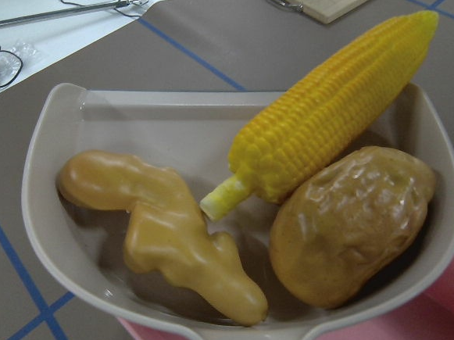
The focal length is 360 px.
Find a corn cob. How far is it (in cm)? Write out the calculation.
Pixel: (296, 136)
Edge pixels: (297, 83), (347, 145)
Size in pixels = √((347 − 297)² + (145 − 83)²) = 80 px
True size ≈ 4.8 cm
Distance = focal length × true size ÷ size in pixels = 360 × 4.8 ÷ 80 = 21.6 cm
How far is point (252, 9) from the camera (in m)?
0.633
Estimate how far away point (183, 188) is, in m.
0.202
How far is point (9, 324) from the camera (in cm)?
39.9
